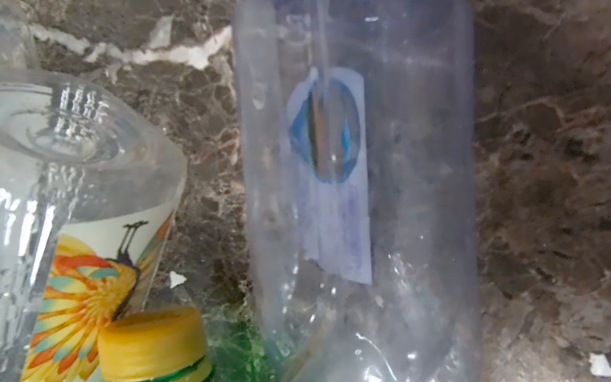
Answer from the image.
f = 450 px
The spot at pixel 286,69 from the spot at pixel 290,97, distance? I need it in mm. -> They're about 5 millimeters apart.
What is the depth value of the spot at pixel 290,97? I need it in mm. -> That's 94 millimeters.
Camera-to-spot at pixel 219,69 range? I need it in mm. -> The camera is 164 millimeters from the spot at pixel 219,69.
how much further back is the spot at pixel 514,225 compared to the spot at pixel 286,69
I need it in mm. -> Just about 29 millimeters.
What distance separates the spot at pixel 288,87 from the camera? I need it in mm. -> I'd say 94 millimeters.
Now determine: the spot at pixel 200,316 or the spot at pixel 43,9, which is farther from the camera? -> The spot at pixel 43,9, I'd say.
